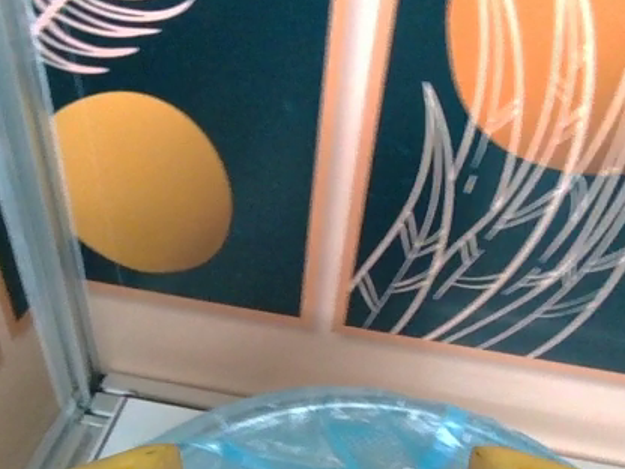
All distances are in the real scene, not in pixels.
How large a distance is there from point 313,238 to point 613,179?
0.24 m

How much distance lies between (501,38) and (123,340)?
46.8 centimetres

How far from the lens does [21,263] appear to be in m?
0.53

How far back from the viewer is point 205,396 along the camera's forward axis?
2.067 feet

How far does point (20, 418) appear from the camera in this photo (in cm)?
55.9

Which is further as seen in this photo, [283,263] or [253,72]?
[283,263]

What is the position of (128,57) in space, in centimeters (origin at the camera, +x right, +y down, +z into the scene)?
(-13.6, -13.1, 44.5)

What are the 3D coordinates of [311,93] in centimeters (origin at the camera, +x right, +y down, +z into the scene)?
(-0.1, -10.2, 43.8)

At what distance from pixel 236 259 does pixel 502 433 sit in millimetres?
319

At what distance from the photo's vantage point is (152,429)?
0.59 m

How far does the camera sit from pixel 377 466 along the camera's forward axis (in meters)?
0.29

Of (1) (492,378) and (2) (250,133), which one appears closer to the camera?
(2) (250,133)

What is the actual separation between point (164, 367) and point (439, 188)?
36.3 centimetres

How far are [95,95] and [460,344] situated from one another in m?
0.39

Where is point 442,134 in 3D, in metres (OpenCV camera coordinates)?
(0.095, -0.073, 0.439)

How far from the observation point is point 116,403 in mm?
611

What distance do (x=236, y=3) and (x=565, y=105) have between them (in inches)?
9.31

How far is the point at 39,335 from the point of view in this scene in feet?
1.89

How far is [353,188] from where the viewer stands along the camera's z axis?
0.48m

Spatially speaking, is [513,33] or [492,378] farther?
[492,378]

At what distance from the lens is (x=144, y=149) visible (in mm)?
489

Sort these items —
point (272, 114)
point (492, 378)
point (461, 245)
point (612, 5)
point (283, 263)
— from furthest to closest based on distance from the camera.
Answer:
point (492, 378), point (283, 263), point (461, 245), point (272, 114), point (612, 5)

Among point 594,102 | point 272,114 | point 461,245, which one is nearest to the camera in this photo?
point 594,102
